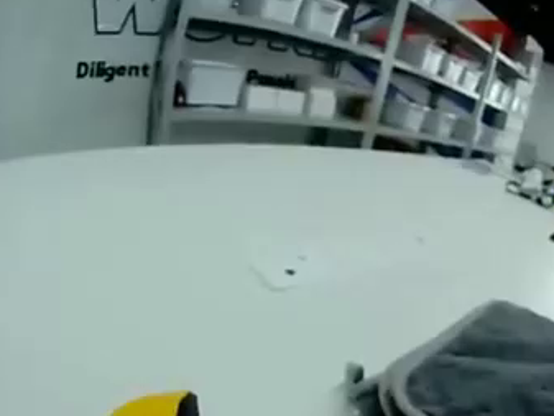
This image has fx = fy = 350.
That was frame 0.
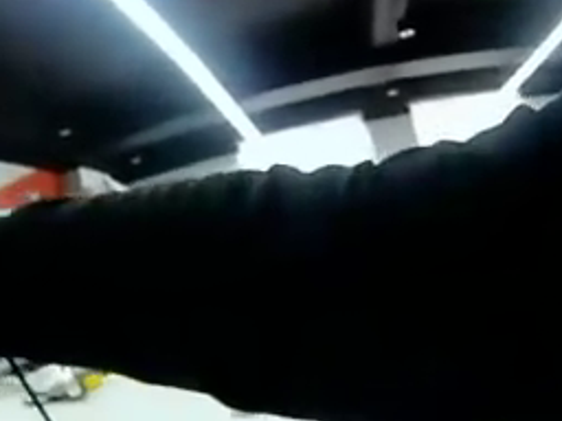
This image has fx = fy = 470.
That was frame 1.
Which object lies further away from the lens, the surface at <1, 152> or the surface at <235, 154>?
the surface at <235, 154>
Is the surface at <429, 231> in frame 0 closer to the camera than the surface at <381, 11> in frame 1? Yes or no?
yes
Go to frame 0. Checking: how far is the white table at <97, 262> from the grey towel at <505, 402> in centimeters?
36.3 cm
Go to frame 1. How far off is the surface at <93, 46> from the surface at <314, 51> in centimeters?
228.1 cm
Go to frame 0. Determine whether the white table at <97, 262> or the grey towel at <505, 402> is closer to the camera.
the grey towel
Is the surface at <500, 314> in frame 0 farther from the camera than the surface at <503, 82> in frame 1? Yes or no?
no
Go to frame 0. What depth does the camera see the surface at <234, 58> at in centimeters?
245.9 cm
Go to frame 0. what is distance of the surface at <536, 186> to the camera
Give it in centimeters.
91.8 cm
